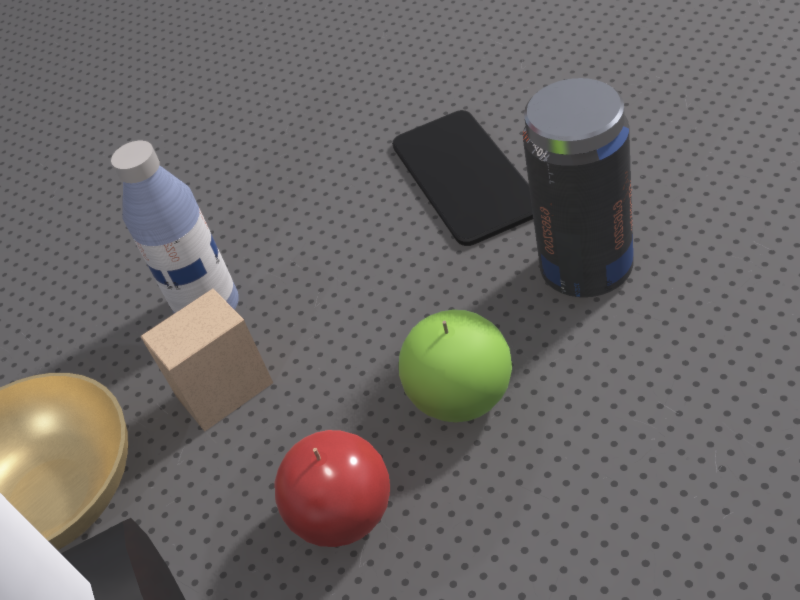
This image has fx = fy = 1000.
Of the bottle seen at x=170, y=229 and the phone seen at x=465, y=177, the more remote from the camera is the phone.
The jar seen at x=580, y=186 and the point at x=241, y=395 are 28.1 centimetres apart.
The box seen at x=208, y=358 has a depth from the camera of 68.2 centimetres.
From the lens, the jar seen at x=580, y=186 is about 64.7 centimetres away.
